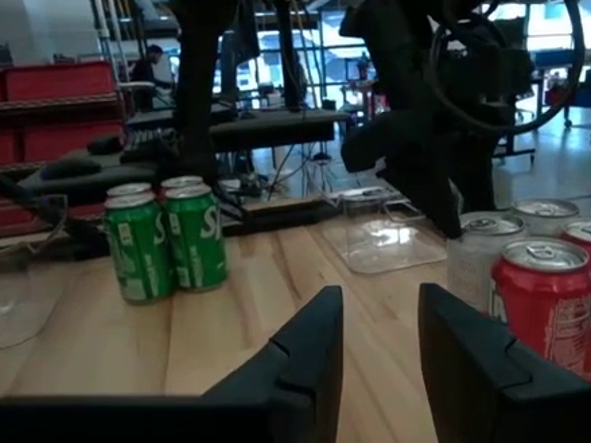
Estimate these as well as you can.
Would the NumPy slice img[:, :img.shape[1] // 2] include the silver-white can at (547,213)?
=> no
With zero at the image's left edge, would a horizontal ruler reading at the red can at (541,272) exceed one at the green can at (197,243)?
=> yes
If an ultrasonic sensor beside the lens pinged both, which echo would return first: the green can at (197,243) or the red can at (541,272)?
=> the red can
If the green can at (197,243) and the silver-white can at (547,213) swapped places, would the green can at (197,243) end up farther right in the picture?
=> yes
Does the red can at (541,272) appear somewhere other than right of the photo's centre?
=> no
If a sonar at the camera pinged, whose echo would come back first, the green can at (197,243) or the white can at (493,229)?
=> the white can
